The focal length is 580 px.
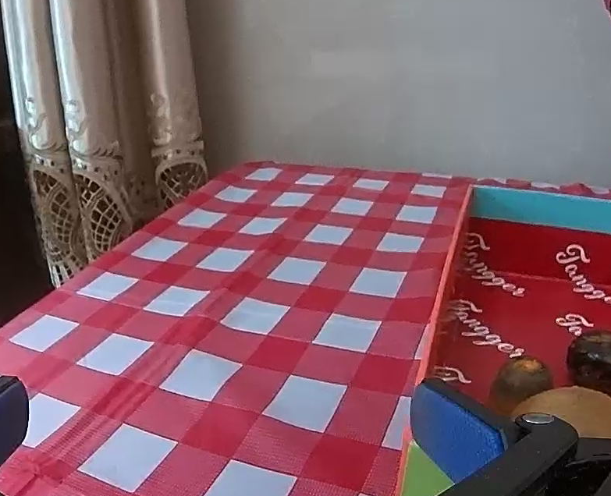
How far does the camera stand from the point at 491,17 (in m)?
0.54

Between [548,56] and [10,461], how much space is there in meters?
0.57

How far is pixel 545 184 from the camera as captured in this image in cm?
55.2

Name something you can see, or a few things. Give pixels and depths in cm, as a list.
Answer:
- curtain (83, 16): 53.6 cm
- red-and-white cloth (222, 296): 36.4 cm

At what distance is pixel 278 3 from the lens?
24.19 inches

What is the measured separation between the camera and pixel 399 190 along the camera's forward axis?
1.775ft

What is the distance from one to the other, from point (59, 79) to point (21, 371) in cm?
38.2

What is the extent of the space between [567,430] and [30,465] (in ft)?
0.73

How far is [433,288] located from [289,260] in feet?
0.35

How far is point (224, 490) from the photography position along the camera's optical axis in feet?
0.72

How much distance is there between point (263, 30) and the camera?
2.078 feet

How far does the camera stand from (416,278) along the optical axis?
379 mm

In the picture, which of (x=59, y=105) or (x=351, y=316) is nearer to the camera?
(x=351, y=316)

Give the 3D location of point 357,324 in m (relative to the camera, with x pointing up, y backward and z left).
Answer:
(-0.044, -0.333, -0.030)

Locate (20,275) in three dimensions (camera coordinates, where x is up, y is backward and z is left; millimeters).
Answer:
(-38, -698, 370)

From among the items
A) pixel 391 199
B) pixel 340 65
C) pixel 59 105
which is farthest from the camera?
pixel 340 65

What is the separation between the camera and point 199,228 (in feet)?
1.55

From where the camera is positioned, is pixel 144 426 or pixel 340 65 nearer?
pixel 144 426
